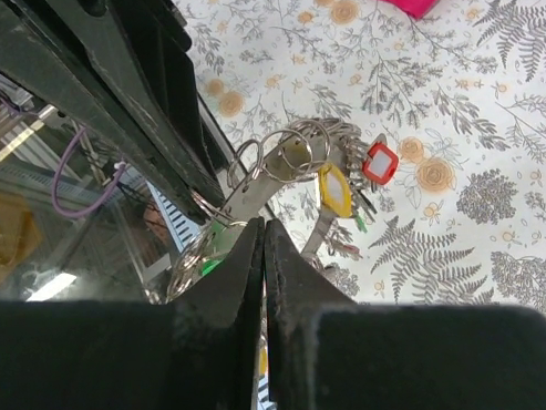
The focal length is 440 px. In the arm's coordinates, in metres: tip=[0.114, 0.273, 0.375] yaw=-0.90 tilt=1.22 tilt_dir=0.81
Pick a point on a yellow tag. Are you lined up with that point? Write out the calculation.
Yellow tag: pixel (335, 188)
Spot straight below the gripper: (387, 290)
Gap right in the image ≈ 0.014 m (measured parallel to the ground, though from here the point appears left of the landing spot)
Gap up in the image ≈ 0.026 m
Image right, in the arm's axes = (cos(yaw), sin(yaw)) = (cos(-0.90), sin(-0.90)) = (0.622, -0.783)
Image up, in the arm's axes = (-sin(yaw), cos(yaw)) = (0.783, 0.622)
Move = gap right · image right + gap up · image up = 0.014 · (0.622, -0.783) + 0.026 · (0.783, 0.622) = (0.029, 0.005) m
Target = tip + move = (0.114, 0.273) + (0.029, 0.005) = (0.143, 0.278) m
Distance to move = √(0.029² + 0.005²) = 0.029 m
Lined up (within 0.02 m)? 0.029 ≥ 0.02, so no
